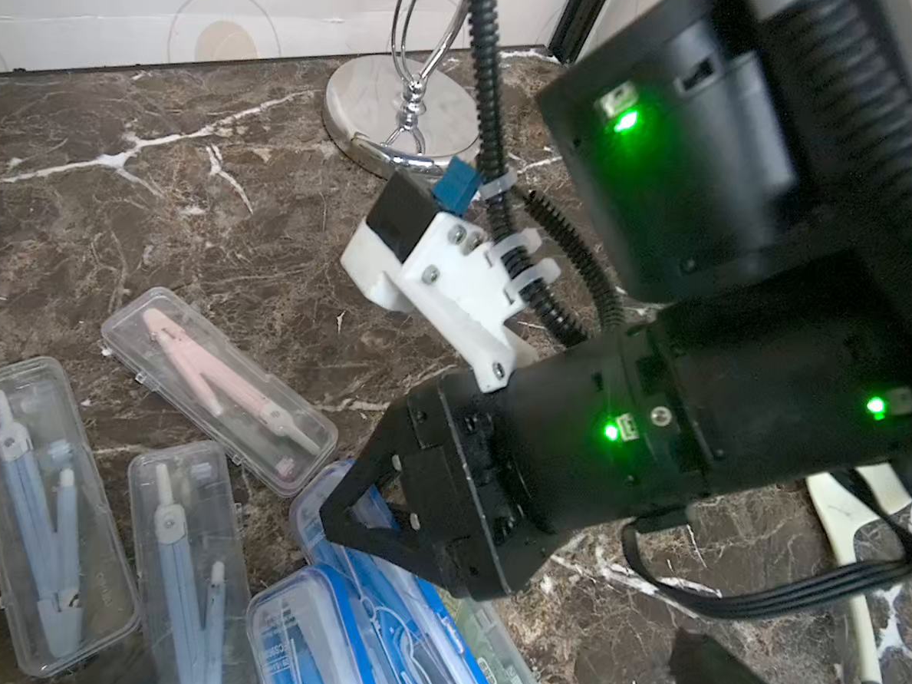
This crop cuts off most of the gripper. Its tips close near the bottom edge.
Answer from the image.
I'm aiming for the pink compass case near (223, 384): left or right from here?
left
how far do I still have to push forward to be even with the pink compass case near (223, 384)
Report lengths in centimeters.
19.1 centimeters
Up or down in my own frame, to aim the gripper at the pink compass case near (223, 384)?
down
